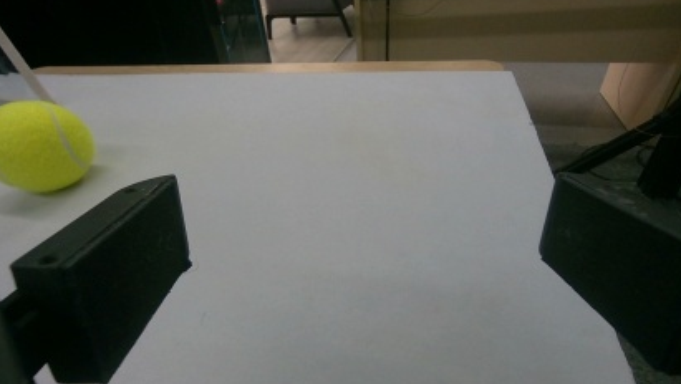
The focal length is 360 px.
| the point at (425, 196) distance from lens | 9.0 in |
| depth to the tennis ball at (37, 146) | 9.3 in |
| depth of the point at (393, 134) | 11.6 in |
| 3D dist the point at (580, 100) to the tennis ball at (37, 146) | 77.6 in |
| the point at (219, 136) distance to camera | 12.7 in |
